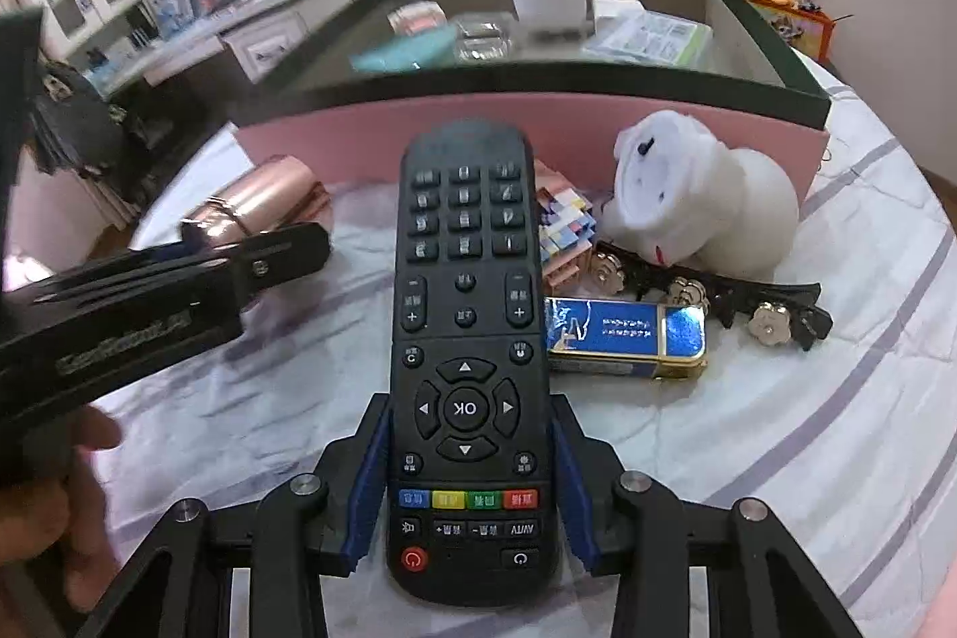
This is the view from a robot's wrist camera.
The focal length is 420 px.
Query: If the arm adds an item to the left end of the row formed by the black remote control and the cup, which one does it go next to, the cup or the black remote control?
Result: The cup
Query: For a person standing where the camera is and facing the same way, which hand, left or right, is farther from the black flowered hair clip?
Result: Left
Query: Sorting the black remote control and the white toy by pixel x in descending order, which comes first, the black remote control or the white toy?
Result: The white toy
